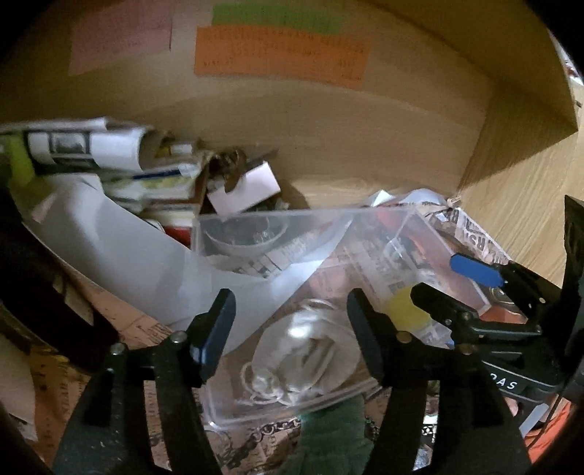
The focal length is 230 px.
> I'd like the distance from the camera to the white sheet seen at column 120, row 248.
13.8 centimetres
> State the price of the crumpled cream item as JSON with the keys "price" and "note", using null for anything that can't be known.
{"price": null, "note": "The price can't be told from the photo."}
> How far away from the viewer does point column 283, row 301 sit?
22.0 centimetres
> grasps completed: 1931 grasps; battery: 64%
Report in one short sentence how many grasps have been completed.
1931 grasps have been completed.
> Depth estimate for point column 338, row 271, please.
26.1 centimetres
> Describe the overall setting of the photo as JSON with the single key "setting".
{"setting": "a cluttered indoor area with many items packed around an open container"}
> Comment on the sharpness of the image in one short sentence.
The image looks somewhat soft, with fine details hard to make out.
